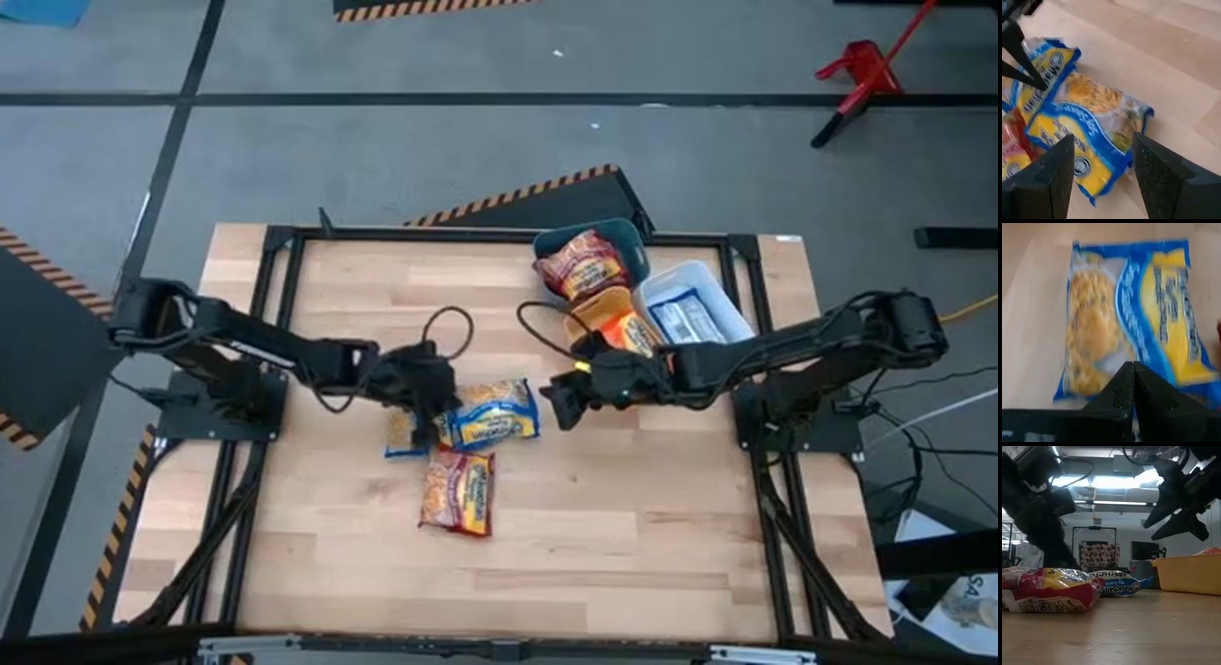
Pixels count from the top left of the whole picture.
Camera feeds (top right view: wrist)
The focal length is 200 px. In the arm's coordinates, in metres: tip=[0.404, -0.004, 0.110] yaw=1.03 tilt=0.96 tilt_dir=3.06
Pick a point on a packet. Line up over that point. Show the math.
Packet: pixel (1091, 131)
Spot straight below the gripper: (1156, 171)
Offset right in the picture ≈ -0.052 m
Offset up in the picture ≈ 0.040 m
Picture right, in the arm's axes = (cos(yaw), sin(yaw)) = (cos(1.03), sin(1.03)) = (0.515, 0.857)
Picture up, in the arm's axes = (-sin(yaw), cos(yaw)) = (-0.857, 0.515)
Move = offset right × picture right + offset up × picture up = -0.052 × (0.515, 0.857) + 0.040 × (-0.857, 0.515) = (-0.061, -0.024) m
Target = tip + move = (0.404, -0.004) + (-0.061, -0.024) = (0.343, -0.028) m
Distance to move = √((-0.061)² + (-0.024)²) = 0.066 m
Lined up before the move (within 0.02 m)? 0.066 ≥ 0.02, so no
